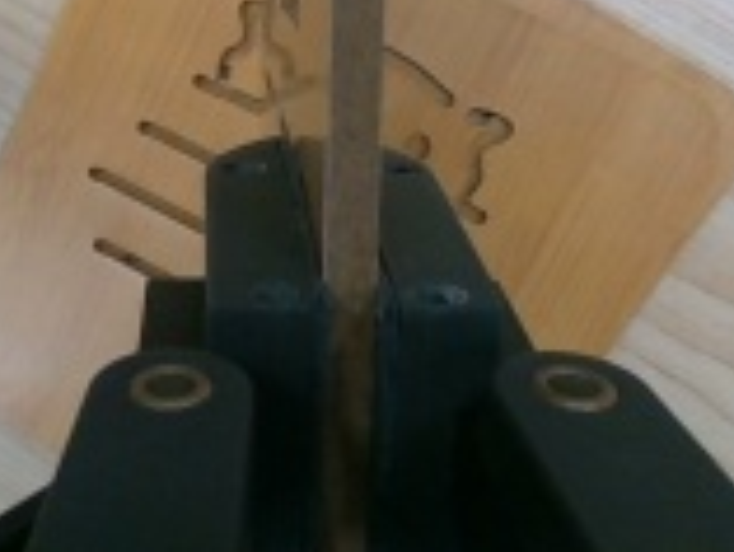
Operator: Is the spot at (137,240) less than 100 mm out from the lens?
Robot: Nope
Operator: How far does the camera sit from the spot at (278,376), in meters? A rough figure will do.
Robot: About 0.08 m from the camera.
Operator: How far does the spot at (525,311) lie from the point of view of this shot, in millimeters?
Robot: Depth: 223 mm.
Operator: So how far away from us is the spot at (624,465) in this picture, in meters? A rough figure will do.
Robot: The camera is 0.07 m from the spot at (624,465).
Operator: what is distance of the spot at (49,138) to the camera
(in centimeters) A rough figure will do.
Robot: I'd say 23 cm.
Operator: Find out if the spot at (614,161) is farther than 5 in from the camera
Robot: Yep
